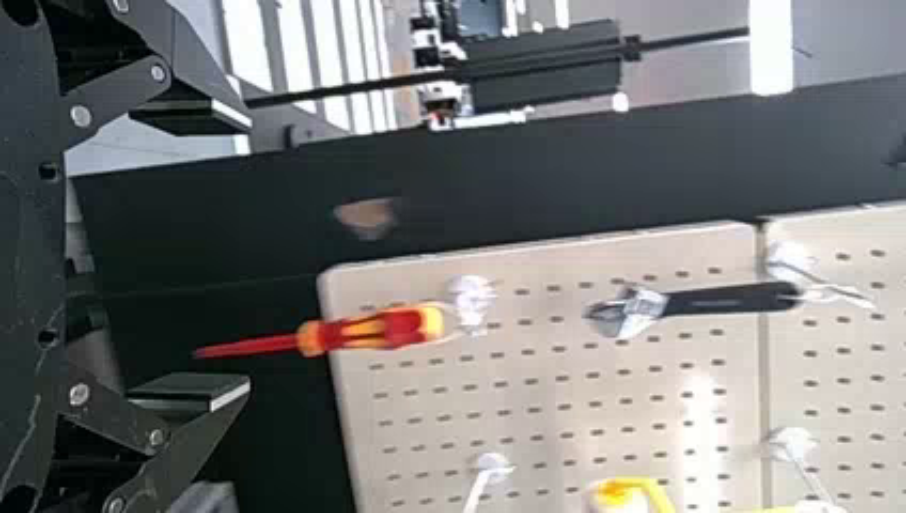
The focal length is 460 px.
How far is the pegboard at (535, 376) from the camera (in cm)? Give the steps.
Real size ≈ 41.5 cm
Opposite edges: (336, 386), (757, 365)
Apparent size = sqrt((757 - 336)^2 + (386 - 365)^2) = 422 px
Distance = focal length * real size / apparent size = 460 * 41.5 / 422 = 45.2 cm
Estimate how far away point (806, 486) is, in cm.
44.3
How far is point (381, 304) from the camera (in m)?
0.470
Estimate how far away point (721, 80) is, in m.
3.575
